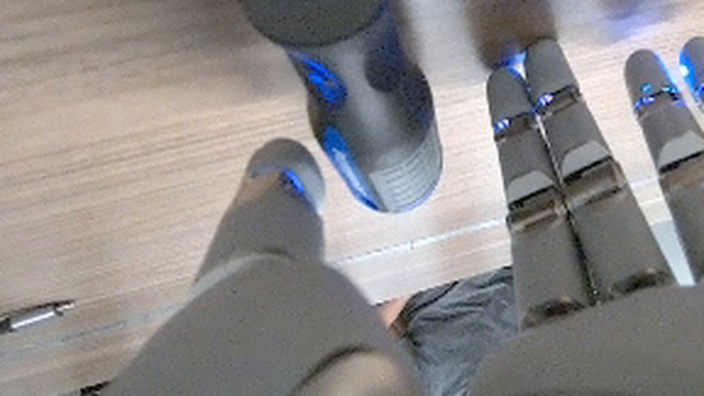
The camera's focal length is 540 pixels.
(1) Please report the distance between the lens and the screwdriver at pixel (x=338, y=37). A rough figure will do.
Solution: about 99 mm
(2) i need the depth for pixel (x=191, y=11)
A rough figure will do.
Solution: about 135 mm
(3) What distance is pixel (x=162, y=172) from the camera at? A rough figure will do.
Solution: about 213 mm
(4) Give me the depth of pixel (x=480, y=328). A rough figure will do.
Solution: about 1352 mm
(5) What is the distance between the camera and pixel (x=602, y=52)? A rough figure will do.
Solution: about 181 mm
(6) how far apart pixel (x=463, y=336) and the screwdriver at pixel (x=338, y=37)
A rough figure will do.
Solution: about 1340 mm
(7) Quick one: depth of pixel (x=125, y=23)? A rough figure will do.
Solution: about 137 mm
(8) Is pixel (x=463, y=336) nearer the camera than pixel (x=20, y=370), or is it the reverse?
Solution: pixel (x=20, y=370)
